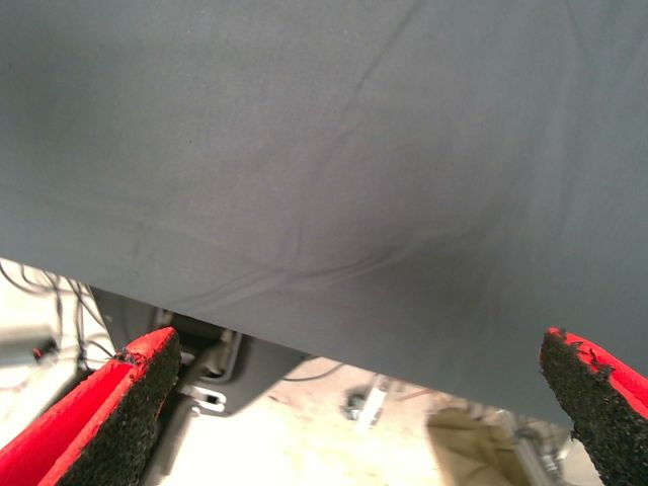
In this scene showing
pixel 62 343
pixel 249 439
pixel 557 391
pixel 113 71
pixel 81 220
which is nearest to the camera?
pixel 557 391

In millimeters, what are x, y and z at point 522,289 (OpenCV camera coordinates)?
(152, 41, 306)

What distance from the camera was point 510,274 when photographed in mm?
302

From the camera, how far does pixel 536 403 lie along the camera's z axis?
339mm

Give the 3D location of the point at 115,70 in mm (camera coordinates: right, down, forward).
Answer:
(-145, -113, 260)

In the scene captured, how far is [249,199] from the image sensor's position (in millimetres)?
288

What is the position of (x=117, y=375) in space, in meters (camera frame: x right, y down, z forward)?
(-0.042, 0.027, 0.076)

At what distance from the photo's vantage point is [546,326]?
1.035ft

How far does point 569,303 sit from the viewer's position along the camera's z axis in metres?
0.308

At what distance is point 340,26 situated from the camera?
0.251 metres

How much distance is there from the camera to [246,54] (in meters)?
0.256

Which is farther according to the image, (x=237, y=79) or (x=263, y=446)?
(x=263, y=446)

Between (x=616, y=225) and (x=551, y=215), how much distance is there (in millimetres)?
50

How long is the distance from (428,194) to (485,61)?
9.6cm

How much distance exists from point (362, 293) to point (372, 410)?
990 millimetres

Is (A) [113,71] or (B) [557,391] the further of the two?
(A) [113,71]

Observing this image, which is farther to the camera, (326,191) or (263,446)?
(263,446)

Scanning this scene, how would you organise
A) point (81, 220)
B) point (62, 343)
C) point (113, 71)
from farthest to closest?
point (62, 343), point (81, 220), point (113, 71)

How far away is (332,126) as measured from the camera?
0.271 m

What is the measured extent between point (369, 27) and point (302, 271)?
17.8 centimetres

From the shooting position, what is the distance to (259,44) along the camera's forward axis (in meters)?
0.254

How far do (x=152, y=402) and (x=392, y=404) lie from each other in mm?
1383

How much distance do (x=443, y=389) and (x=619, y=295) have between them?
159mm
